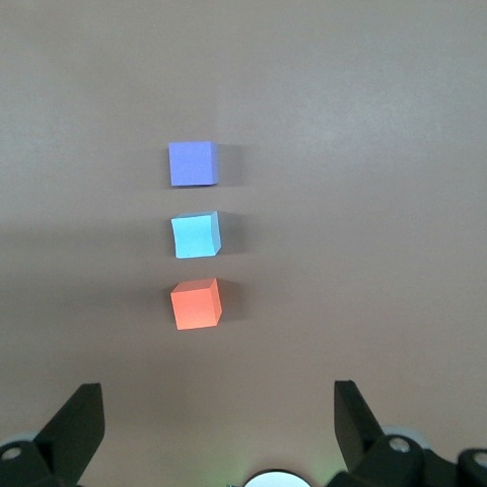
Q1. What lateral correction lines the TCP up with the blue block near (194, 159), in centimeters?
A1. Compared with the fingertips, the blue block near (194, 159) sits off to the side by 5.6 cm to the left.

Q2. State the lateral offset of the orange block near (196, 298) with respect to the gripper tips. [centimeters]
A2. The left-right offset of the orange block near (196, 298) with respect to the end effector is 5.9 cm to the left.

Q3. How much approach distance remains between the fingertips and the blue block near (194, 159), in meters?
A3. Along the tool axis, the blue block near (194, 159) sits beyond the tool tip by 0.403 m.

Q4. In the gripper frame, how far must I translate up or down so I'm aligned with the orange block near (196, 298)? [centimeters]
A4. The gripper's vertical error to the orange block near (196, 298), expressed in its own frame, is 7.1 cm down.

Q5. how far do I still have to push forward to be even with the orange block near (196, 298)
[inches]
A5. Along the tool axis, the orange block near (196, 298) sits beyond the tool tip by 16.7 in.

